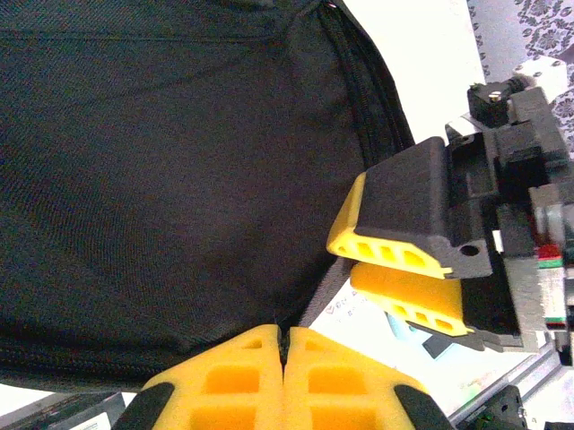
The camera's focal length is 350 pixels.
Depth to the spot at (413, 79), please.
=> about 48.7 cm
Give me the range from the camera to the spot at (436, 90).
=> about 51.2 cm
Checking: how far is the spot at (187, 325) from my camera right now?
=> about 23.9 cm
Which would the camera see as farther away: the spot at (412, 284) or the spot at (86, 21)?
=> the spot at (86, 21)
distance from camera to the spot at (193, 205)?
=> about 25.5 cm
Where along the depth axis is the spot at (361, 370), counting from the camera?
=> about 7.2 cm
